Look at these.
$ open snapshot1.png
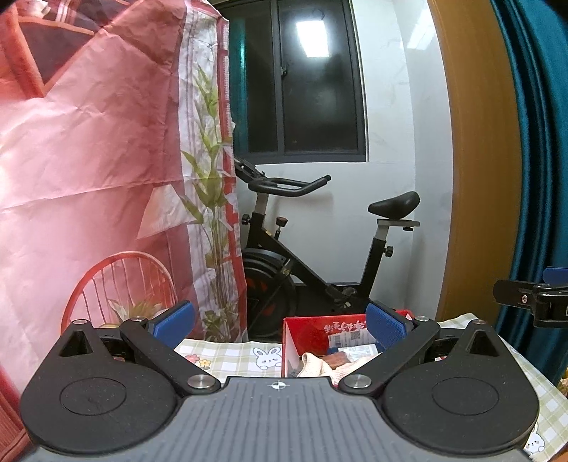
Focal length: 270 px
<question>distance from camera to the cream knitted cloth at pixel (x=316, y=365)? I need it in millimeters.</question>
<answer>430 mm.</answer>
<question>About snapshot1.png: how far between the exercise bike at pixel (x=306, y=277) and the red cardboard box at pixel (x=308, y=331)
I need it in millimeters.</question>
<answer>702 mm.</answer>
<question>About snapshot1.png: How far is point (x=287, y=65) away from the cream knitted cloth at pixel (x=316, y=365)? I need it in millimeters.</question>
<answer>1676 mm.</answer>
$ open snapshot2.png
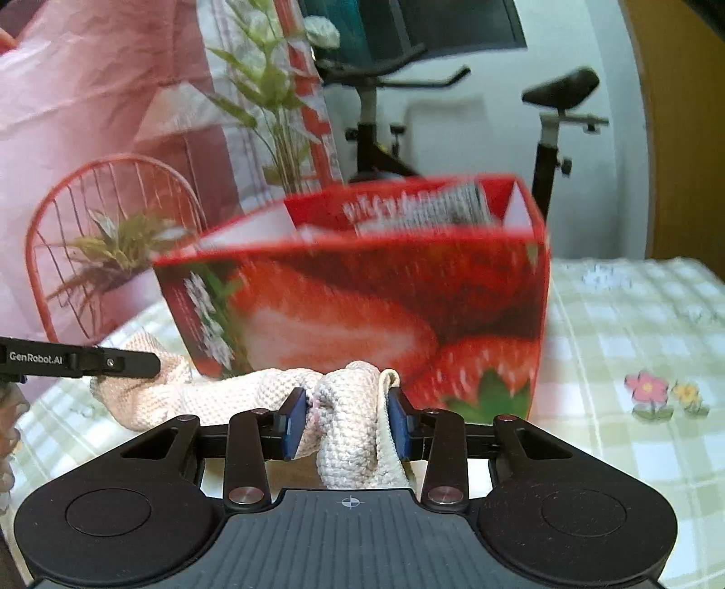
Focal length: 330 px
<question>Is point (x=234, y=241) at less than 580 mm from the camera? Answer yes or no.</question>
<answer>Yes.</answer>
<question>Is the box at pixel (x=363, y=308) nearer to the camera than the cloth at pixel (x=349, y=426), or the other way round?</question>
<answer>The cloth.</answer>
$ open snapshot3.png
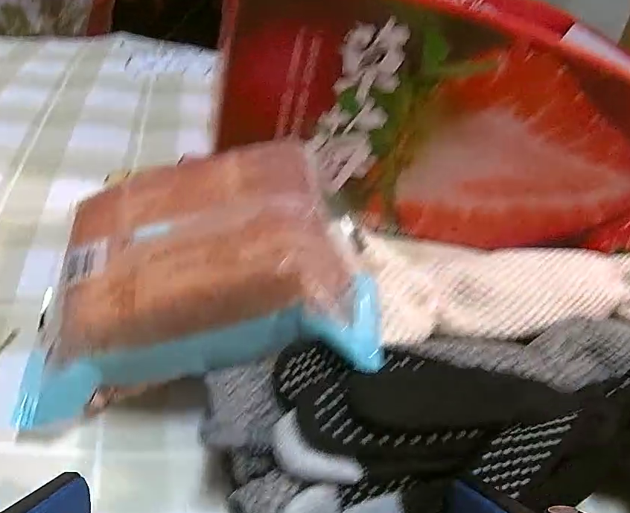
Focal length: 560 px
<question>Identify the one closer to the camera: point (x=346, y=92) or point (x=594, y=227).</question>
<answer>Point (x=346, y=92).</answer>
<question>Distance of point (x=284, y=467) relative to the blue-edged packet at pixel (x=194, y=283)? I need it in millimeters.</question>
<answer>60 mm.</answer>
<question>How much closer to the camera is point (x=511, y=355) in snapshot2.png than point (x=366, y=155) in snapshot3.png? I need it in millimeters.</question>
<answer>98 mm.</answer>
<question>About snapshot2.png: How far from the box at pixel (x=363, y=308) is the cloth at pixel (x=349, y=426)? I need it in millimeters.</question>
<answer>86 mm.</answer>
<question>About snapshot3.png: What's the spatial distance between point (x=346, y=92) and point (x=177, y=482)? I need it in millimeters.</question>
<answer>177 mm.</answer>
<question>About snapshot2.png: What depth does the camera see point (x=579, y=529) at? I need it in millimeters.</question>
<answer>39 mm.</answer>
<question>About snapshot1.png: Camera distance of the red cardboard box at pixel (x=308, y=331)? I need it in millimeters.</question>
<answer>596 mm.</answer>
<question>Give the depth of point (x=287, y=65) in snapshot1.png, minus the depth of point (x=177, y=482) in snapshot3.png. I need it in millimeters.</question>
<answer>1277 mm.</answer>
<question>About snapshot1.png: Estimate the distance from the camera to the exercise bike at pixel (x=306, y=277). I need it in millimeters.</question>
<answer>1294 mm.</answer>
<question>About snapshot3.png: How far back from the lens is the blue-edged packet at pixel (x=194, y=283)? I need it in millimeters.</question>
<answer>163 mm.</answer>
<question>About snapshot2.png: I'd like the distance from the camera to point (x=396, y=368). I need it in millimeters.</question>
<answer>206 mm.</answer>
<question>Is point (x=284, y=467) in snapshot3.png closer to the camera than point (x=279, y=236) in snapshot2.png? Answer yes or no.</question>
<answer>Yes.</answer>
